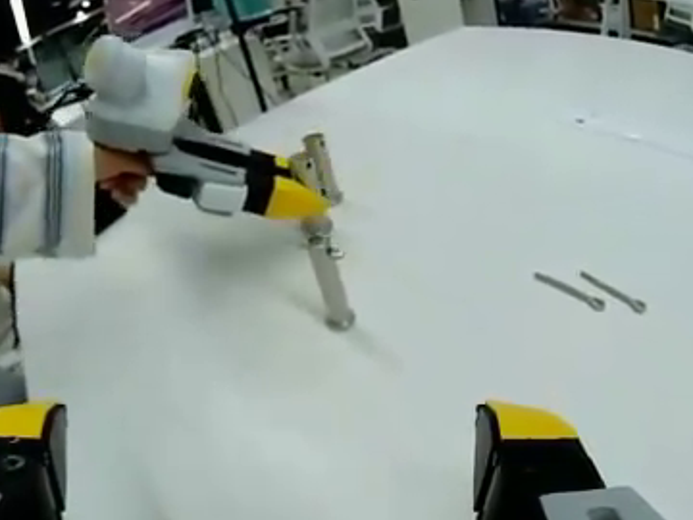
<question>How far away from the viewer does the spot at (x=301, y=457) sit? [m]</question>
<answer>0.186 m or so.</answer>
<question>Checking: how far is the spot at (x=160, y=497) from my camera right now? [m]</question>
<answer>0.171 m, roughly.</answer>
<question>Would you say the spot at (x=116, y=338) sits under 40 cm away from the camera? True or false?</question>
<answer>True</answer>
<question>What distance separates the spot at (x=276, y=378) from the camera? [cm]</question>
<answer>Roughly 22.8 cm.</answer>
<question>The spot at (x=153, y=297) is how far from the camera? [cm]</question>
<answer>Its depth is about 30.9 cm.</answer>
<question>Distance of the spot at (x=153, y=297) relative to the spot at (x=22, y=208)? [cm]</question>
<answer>Roughly 13.3 cm in a straight line.</answer>
